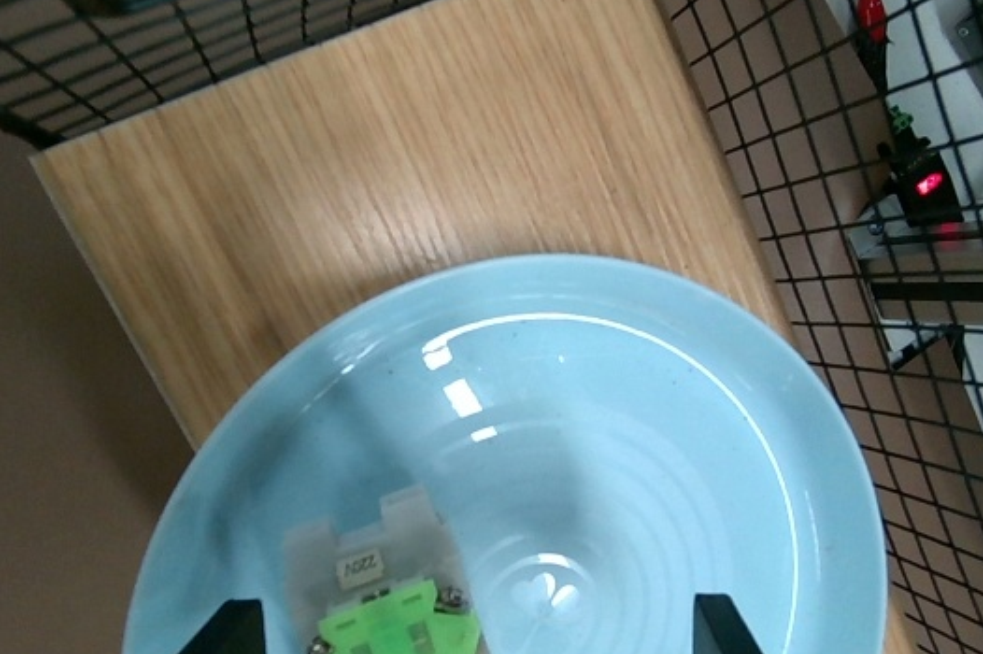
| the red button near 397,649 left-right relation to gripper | left |
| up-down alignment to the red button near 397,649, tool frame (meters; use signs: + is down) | +0.003 |
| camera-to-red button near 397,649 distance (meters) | 0.153 |
